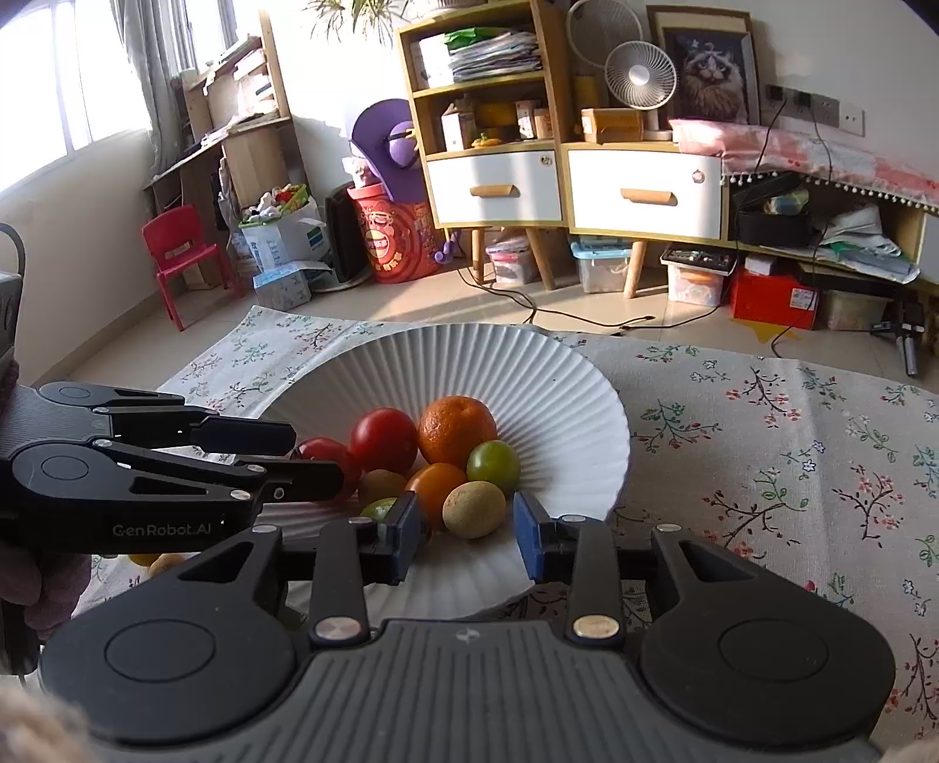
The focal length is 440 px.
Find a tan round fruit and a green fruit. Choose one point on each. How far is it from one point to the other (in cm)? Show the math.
Tan round fruit: pixel (474, 509), depth ≈ 17.4 cm
Green fruit: pixel (493, 462), depth ≈ 19.5 cm
Offset in the image plane ≈ 1.9 cm
Depth offset = 19.5 - 17.4 = 2.1 cm
Total distance = √(offset in the image plane² + depth offset²) = √(1.9² + 2.1²) = 2.8 cm
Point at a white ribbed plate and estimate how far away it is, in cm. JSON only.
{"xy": [556, 409], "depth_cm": 22.9}
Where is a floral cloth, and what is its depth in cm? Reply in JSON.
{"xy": [810, 470], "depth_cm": 18.1}
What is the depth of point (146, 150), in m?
1.601
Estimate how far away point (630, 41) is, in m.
0.707
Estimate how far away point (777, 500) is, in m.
0.176
